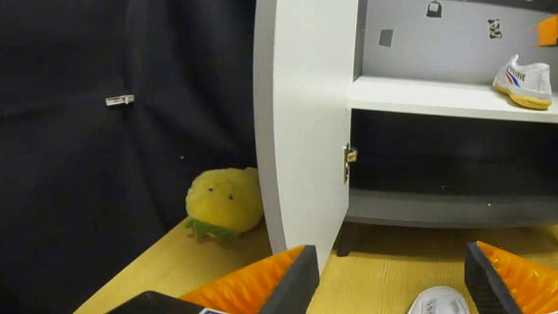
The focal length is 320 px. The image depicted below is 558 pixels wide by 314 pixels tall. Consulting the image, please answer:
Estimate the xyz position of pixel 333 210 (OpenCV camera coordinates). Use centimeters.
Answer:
(6.5, 7.7, 38.3)

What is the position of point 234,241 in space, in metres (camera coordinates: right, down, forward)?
(-0.098, 0.188, 0.594)

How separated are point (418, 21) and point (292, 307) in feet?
2.091

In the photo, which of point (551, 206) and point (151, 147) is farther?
point (151, 147)

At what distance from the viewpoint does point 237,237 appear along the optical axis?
23.69 inches

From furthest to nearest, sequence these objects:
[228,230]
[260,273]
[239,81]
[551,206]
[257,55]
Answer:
[239,81] → [228,230] → [551,206] → [257,55] → [260,273]

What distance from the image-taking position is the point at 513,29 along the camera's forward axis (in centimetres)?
45.2

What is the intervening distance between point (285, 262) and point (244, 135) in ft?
2.674

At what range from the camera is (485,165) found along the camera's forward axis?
1.772 ft

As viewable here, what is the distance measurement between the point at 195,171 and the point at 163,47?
45.8 centimetres

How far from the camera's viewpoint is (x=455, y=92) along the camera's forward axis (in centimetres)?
44.2

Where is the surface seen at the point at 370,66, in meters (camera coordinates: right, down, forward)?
(0.193, -0.222, 0.622)

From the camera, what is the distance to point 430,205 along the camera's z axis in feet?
1.477

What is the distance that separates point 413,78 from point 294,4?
49.9cm

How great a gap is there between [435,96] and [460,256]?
0.336m

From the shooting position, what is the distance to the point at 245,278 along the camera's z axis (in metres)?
0.129

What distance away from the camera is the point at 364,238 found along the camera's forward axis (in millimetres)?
571

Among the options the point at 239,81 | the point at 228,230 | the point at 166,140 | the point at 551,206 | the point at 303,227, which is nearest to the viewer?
the point at 303,227

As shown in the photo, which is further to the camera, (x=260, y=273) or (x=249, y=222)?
(x=249, y=222)

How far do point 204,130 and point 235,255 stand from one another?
0.524m

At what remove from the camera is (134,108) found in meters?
0.938

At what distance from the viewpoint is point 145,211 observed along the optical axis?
3.388ft

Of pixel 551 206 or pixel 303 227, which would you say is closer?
pixel 303 227
